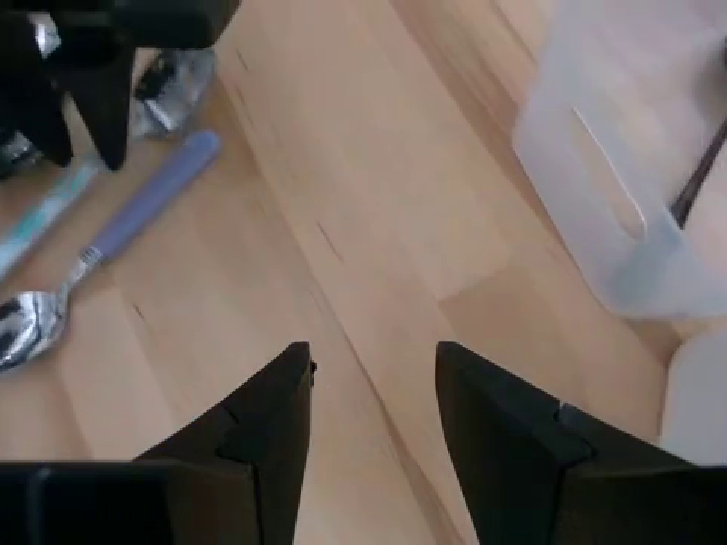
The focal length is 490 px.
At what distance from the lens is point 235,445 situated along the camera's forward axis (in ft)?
0.195

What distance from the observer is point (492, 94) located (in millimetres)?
273

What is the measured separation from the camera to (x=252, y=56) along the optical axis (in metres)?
0.278

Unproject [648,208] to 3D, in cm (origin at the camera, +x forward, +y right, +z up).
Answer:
(25.6, 14.4, 3.3)

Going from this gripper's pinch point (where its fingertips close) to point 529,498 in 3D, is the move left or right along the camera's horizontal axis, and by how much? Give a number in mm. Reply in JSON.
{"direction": "right", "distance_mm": 19}

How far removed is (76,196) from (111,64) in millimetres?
89

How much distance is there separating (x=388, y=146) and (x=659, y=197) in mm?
141

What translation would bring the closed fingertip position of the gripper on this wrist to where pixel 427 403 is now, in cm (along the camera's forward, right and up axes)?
(12.4, 2.6, -4.3)

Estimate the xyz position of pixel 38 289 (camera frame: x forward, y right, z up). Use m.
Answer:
(0.244, -0.169, -0.009)

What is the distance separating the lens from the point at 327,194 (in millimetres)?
259

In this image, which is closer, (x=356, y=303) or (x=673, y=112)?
(x=356, y=303)

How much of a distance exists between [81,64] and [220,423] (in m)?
0.190

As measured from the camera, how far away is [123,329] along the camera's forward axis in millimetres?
240

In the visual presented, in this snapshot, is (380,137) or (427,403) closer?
(427,403)

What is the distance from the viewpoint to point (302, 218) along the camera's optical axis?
0.837ft

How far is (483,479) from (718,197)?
249mm

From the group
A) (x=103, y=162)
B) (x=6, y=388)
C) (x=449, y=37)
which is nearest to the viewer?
(x=6, y=388)

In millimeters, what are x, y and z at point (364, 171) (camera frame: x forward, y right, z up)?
(262, 0, 54)

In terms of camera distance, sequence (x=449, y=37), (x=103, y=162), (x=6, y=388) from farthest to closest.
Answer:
(x=449, y=37) → (x=103, y=162) → (x=6, y=388)

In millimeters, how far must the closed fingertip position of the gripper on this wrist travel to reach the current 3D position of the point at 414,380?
132

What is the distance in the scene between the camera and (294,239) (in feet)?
0.828

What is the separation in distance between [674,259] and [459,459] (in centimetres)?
21.2

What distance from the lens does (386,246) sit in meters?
0.252

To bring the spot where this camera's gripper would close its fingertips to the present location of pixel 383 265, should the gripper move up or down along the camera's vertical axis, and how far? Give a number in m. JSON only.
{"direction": "up", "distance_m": 0.022}

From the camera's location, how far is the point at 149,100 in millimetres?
254

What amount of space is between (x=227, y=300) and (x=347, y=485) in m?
0.106

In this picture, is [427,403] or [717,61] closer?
[427,403]
